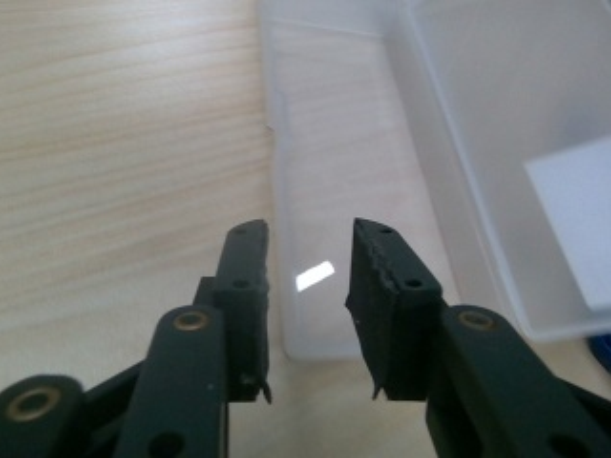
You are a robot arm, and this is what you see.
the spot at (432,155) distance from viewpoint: 183 millimetres.
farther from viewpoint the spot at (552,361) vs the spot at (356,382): The spot at (552,361).
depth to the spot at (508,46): 182 millimetres.
